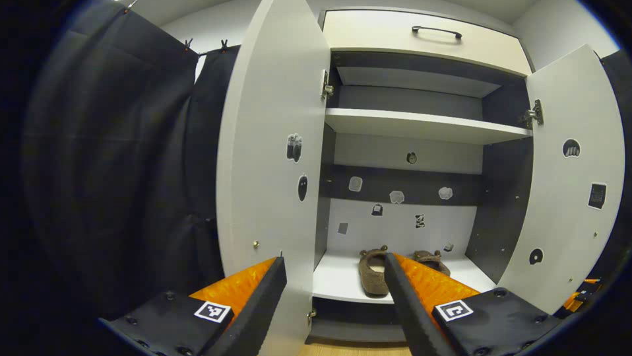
The surface at (445, 37) vs the surface at (182, 51): is the first one nearer the camera?
yes

The surface at (475, 65) vs the surface at (225, 162): is the first one nearer the camera?
no

The surface at (377, 259) vs the surface at (385, 26): is the first one nearer the camera?
no

At what distance from the camera does the surface at (221, 164) appear?
The surface at (221, 164) sits about 14.4 cm away.

Not the pixel distance, the real one: how far is the surface at (221, 164) from the surface at (377, 259)?
They're about 52.2 cm apart.

